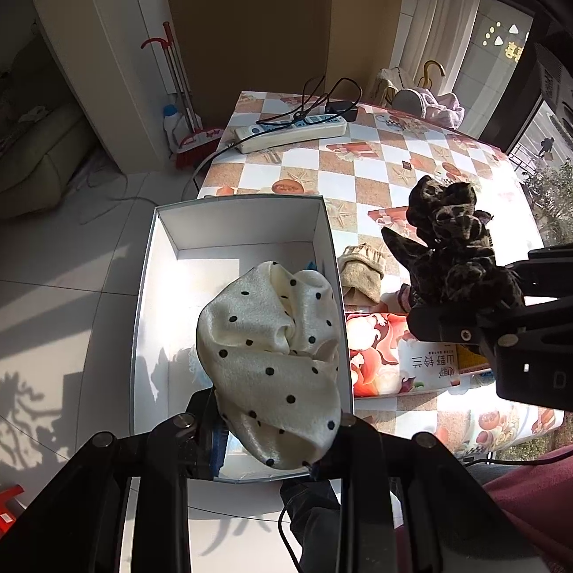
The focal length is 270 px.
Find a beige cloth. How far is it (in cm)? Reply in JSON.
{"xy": [361, 265], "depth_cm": 31.5}
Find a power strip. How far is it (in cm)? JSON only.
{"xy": [307, 128], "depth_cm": 42.9}
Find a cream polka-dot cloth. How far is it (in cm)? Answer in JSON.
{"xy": [268, 335], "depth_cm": 8.0}
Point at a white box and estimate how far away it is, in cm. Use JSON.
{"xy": [204, 243], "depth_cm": 36.9}
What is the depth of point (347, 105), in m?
0.452
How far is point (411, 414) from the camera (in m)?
0.285
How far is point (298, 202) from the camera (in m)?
0.297
